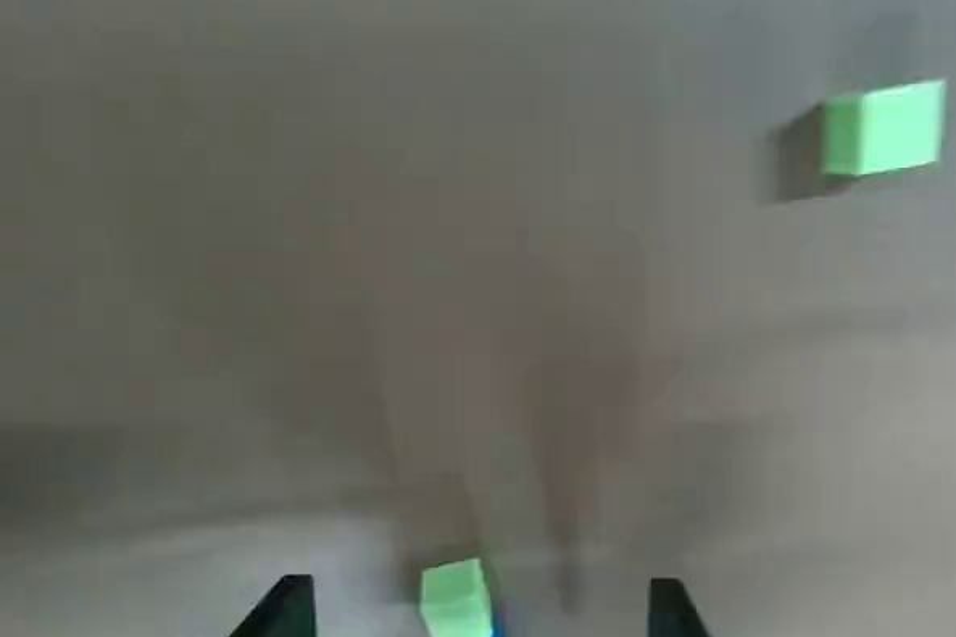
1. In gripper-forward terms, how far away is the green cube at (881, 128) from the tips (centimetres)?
~2.4 cm.
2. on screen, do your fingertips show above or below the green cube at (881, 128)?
Below.
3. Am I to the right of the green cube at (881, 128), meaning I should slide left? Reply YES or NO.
NO.
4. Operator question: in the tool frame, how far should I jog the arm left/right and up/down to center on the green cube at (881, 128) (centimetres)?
Right by 10.3 cm, up by 11.8 cm.
